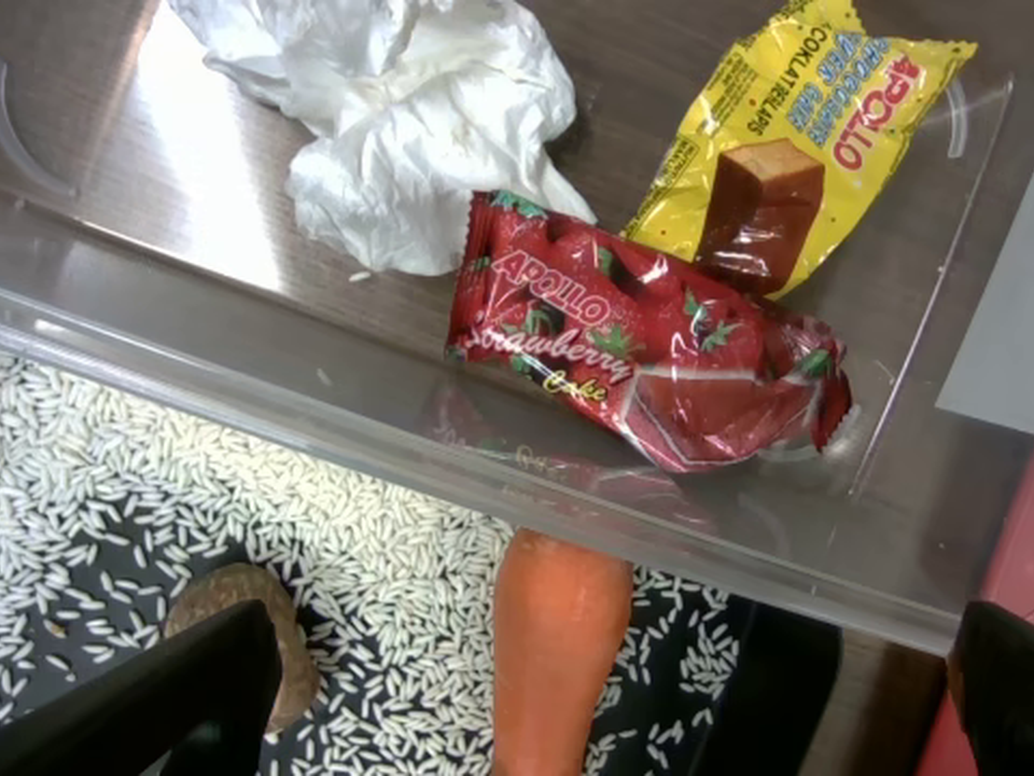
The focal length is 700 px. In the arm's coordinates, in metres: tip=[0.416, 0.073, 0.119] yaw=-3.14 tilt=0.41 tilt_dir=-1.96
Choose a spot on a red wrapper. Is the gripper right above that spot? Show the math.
Red wrapper: at (694, 367)
Spot straight below the gripper: (582, 550)
Gap right in the picture ~ 0.035 m
Gap up in the picture ~ 0.033 m
Picture right, in the arm's axes = (cos(yaw), sin(yaw)) = (cos(-3.14), sin(-3.14)) = (-1.000, -0.002)
Picture up, in the arm's axes = (-sin(yaw), cos(yaw)) = (0.002, -1.000)
Move = gap right * picture right + gap up * picture up = 0.035 * (-1.000, -0.002) + 0.033 * (0.002, -1.000) = (-0.035, -0.033) m
New position = tip + move = (0.416, 0.073) + (-0.035, -0.033) = (0.381, 0.040) m
Length of the move = sqrt((-0.035)**2 + (-0.033)**2) = 0.048 m
Lined up (within 0.02 m)? 0.048 >= 0.02, so no
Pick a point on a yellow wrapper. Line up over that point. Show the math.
Yellow wrapper: at (819, 95)
Spot straight below the gripper: (582, 550)
Gap right in the picture ~ 0.068 m
Gap up in the picture ~ 0.105 m
Picture right, in the arm's axes = (cos(yaw), sin(yaw)) = (cos(-3.14), sin(-3.14)) = (-1.000, -0.002)
Picture up, in the arm's axes = (-sin(yaw), cos(yaw)) = (0.002, -1.000)
Move = gap right * picture right + gap up * picture up = 0.068 * (-1.000, -0.002) + 0.105 * (0.002, -1.000) = (-0.068, -0.105) m
New position = tip + move = (0.416, 0.073) + (-0.068, -0.105) = (0.348, -0.032) m
Length of the move = sqrt((-0.068)**2 + (-0.105)**2) = 0.125 m
Already lined up (within 0.02 m)? 0.125 >= 0.02, so no
